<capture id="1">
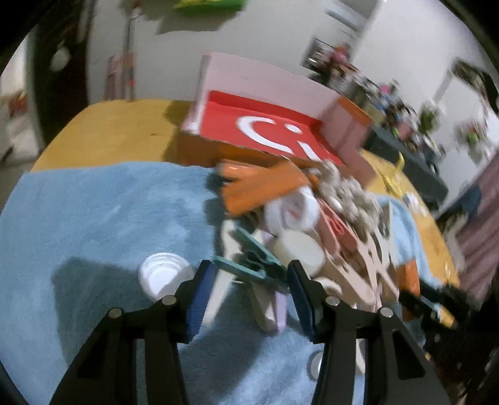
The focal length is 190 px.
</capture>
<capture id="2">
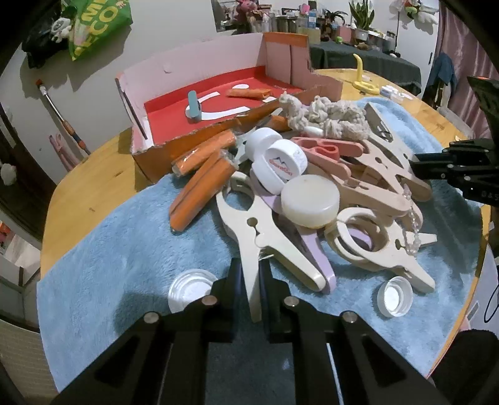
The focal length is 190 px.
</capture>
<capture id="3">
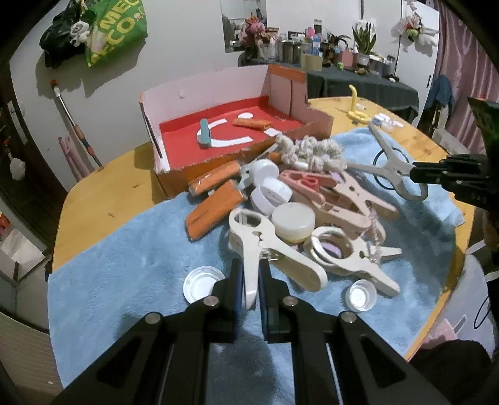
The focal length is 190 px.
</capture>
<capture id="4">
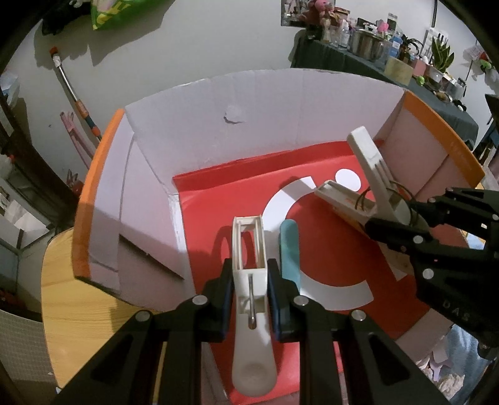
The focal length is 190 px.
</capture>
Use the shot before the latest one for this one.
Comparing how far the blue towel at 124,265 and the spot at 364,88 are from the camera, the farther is the spot at 364,88.
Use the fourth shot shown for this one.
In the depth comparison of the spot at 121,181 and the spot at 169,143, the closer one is the spot at 121,181.
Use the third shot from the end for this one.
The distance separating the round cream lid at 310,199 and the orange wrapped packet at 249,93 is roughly 0.236 m.
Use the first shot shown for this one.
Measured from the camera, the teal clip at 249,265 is 0.133 m away.
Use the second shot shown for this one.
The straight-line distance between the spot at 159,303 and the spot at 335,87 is 0.330 m.
